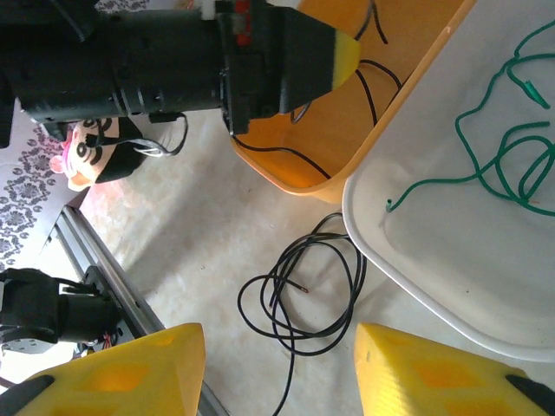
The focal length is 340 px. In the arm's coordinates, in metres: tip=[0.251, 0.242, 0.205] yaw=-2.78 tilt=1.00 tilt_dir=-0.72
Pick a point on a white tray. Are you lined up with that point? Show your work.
White tray: at (463, 249)
Going straight down, the gripper lands at: (439, 344)
Gap right in the image ≈ 0.028 m
Gap up in the image ≈ 0.064 m
Image right, in the arm's axes = (cos(yaw), sin(yaw)) = (cos(-2.78), sin(-2.78)) = (-0.935, -0.354)
Image up, in the arm's axes = (-sin(yaw), cos(yaw)) = (0.354, -0.935)
Move = gap right · image right + gap up · image up = 0.028 · (-0.935, -0.354) + 0.064 · (0.354, -0.935) = (-0.004, -0.070) m
New position = tip + move = (0.251, 0.242) + (-0.004, -0.070) = (0.247, 0.172) m
Length of the move = √((-0.004)² + (-0.070)²) = 0.070 m
Lined up (within 0.02 m)? 0.070 ≥ 0.02, so no
